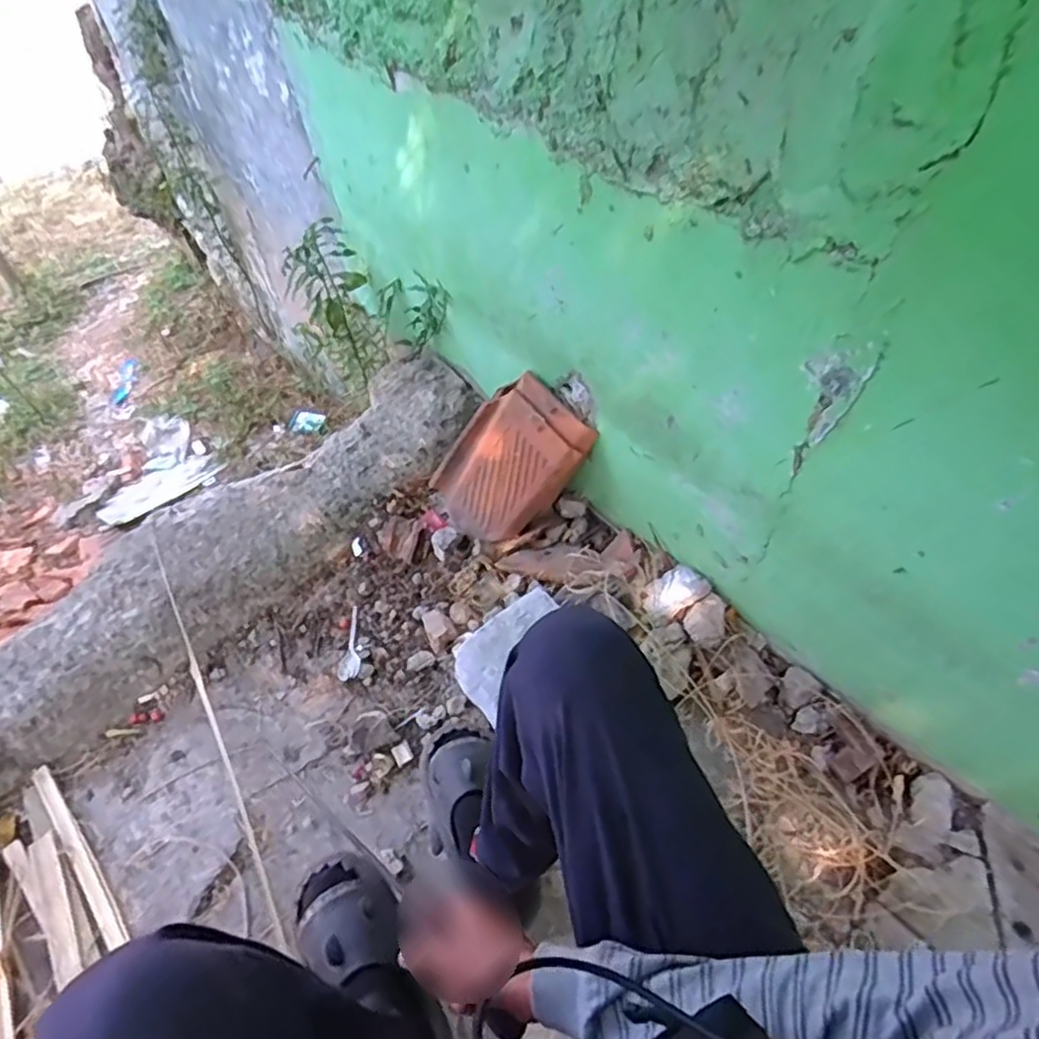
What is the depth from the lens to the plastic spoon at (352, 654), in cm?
118.3
